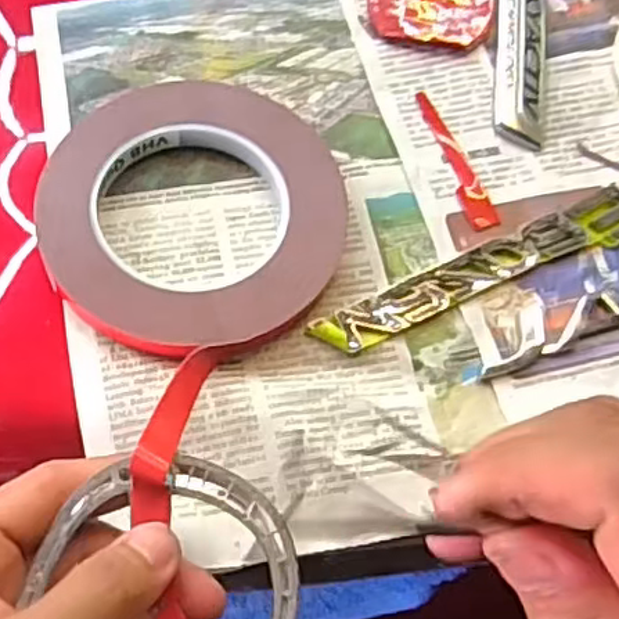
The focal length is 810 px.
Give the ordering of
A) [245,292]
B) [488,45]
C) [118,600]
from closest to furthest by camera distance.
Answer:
[118,600] < [245,292] < [488,45]

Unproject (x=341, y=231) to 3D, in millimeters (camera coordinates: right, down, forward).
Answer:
(11, -32, 341)

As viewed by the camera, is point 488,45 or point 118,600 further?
point 488,45

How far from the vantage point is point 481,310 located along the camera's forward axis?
0.341 metres

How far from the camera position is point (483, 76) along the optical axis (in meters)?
0.394

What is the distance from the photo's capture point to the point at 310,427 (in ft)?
0.998

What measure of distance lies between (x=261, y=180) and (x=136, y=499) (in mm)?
159

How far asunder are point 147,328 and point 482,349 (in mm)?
132

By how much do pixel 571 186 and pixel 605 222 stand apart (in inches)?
0.94

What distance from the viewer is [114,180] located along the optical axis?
0.346m

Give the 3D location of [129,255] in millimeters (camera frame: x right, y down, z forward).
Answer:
(-76, -23, 332)

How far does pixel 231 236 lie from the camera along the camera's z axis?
0.342 metres

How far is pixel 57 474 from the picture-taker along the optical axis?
25.4 cm

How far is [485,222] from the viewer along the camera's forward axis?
0.357m

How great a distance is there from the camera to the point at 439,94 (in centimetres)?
38.8

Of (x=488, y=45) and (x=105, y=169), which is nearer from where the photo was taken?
(x=105, y=169)

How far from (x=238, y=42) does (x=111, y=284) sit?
0.145 meters

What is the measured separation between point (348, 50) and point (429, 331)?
145mm

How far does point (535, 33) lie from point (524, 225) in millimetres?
101

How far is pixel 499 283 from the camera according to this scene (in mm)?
345

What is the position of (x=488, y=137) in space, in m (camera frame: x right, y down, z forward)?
(0.077, -0.076, 0.381)

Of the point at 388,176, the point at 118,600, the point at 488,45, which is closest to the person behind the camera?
the point at 118,600
